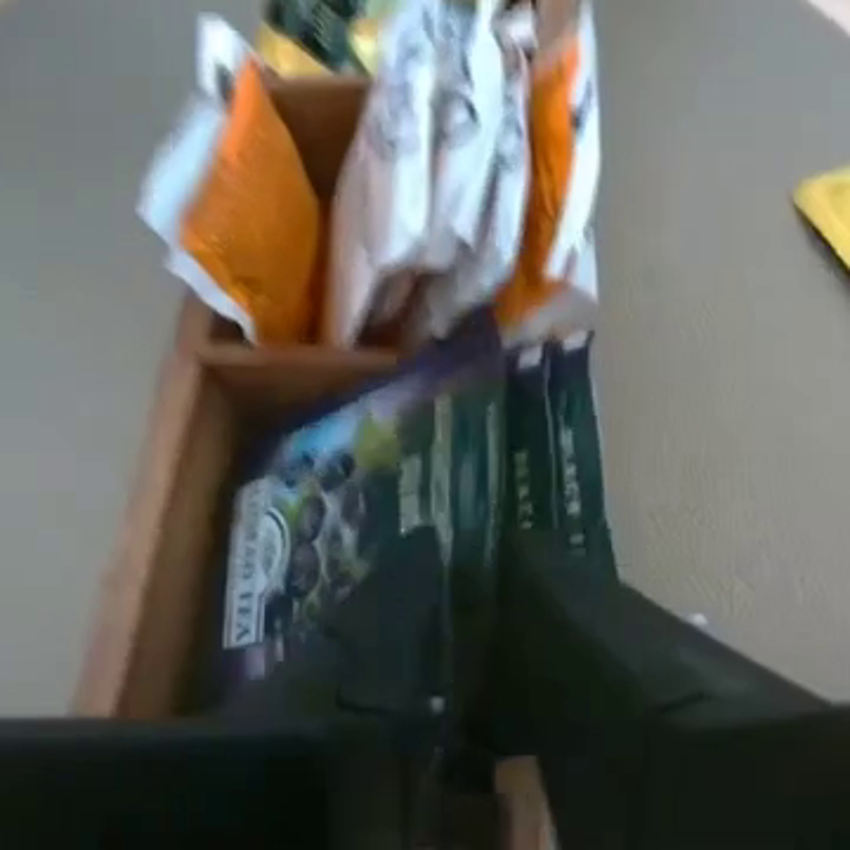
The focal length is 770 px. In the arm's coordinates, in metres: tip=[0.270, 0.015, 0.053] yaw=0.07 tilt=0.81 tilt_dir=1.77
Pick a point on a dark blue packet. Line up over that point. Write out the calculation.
Dark blue packet: at (367, 532)
Going straight down, the gripper lands at: (484, 559)
Gap right in the image ~ -0.019 m
Gap up in the image ~ 0.007 m
Image right, in the arm's axes = (cos(yaw), sin(yaw)) = (cos(0.07), sin(0.07)) = (0.998, 0.070)
Image up, in the arm's axes = (-sin(yaw), cos(yaw)) = (-0.070, 0.998)
Move = gap right * image right + gap up * image up = -0.019 * (0.998, 0.070) + 0.007 * (-0.070, 0.998) = (-0.019, 0.006) m
New position = tip + move = (0.270, 0.015) + (-0.019, 0.006) = (0.251, 0.021) m
Length of the move = sqrt((-0.019)**2 + 0.006**2) = 0.01992 m
Already lined up (within 0.02 m)? 0.01992 < 0.02, so yes
